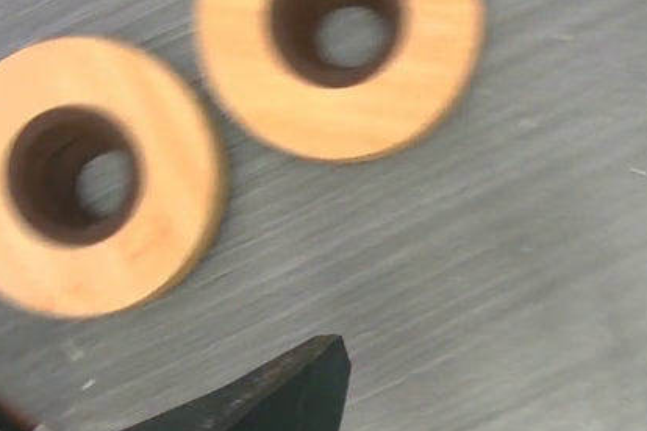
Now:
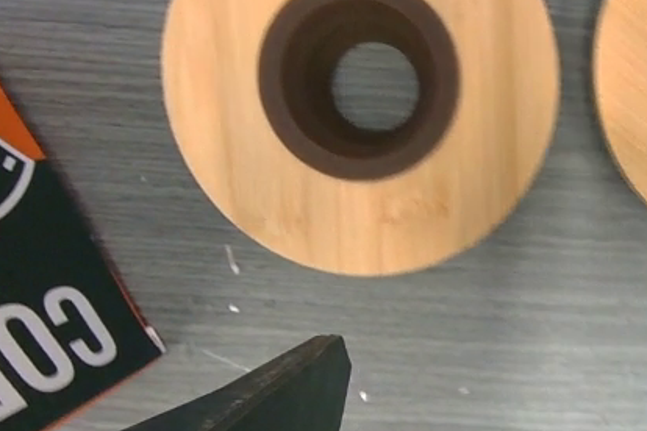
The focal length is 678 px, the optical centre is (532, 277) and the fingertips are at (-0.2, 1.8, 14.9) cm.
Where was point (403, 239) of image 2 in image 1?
[150, 263]
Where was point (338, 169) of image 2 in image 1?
[87, 238]
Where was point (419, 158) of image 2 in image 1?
[134, 204]
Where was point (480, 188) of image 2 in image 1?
[182, 203]
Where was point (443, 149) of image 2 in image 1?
[148, 191]
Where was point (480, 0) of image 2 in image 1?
[129, 92]
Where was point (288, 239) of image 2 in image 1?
[76, 302]
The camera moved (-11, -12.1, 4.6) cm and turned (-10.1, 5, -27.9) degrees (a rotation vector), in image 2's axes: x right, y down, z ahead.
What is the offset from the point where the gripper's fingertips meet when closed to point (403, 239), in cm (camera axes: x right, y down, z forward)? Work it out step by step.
Same point in image 1: (150, 263)
Lens distortion: small
Without the rotation = (150, 263) rotated by (10.1, -5, 27.9) degrees = (138, -70)
Parallax in y = -70 − 239 = -309 px
Pixels from centre = -70 − 277 = -347 px
Depth = (focal length × move down − pixels from centre × move ahead) ÷ parallax = (678 × (-12.1) − (-347) × 4.6) ÷ (-309) = (-8203.8 − (-1596.2)) ÷ (-309) = -6607.6 ÷ (-309) = 21.4 cm
Right of the camera = (x − centre x) × depth ÷ focal length = (403 − 532) × 21.4 ÷ 678 = -4.1 cm
Down from the camera = (y − centre y) × depth ÷ focal length = (239 − 277) × 21.4 ÷ 678 = -1.2 cm
Offset = (right, down, depth) − fingertips = (-4.1, -1.2, 21.4) − (-0.2, 1.8, 14.9) = (-3.9, -3.0, 6.5) cm
Between the fingers? no
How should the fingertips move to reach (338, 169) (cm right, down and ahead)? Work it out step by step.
Same point in image 1: (87, 238)
Lens distortion: small
Without the rotation = (87, 238) rotated by (10.1, -5, 27.9) degrees = (81, -134)
Parallax in y = -134 − 169 = -303 px
Pixels from centre = -134 − 277 = -411 px
Depth = (focal length × move down − pixels from centre × move ahead) ÷ parallax = (678 × (-12.1) − (-411) × 4.6) ÷ (-303) = (-8203.8 − (-1890.6)) ÷ (-303) = -6313.2 ÷ (-303) = 20.8 cm
Right of the camera = (x − centre x) × depth ÷ focal length = (338 − 532) × 20.8 ÷ 678 = -6.0 cm
Down from the camera = (y − centre y) × depth ÷ focal length = (169 − 277) × 20.8 ÷ 678 = -3.3 cm
Offset = (right, down, depth) − fingertips = (-6.0, -3.3, 20.8) − (-0.2, 1.8, 14.9) = (-5.8, -5.1, 5.9) cm
Between the fingers? no
